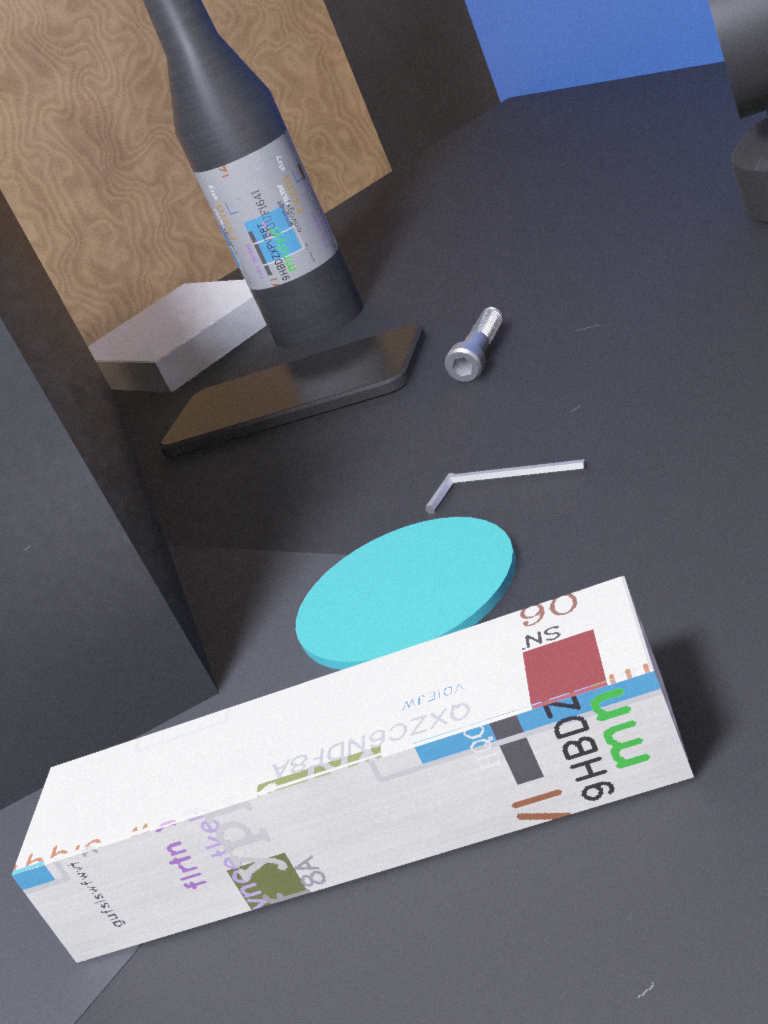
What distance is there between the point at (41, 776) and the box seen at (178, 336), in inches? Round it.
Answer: 16
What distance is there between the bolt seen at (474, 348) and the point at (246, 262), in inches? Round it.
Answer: 8
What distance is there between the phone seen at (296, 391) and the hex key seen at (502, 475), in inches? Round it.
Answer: 8
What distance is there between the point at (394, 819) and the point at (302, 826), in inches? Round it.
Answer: 1
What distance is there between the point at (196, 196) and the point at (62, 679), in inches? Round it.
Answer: 34
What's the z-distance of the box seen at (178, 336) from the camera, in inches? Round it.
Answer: 31
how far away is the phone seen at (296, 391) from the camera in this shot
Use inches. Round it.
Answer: 26
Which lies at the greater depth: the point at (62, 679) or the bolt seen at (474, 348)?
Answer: bolt seen at (474, 348)
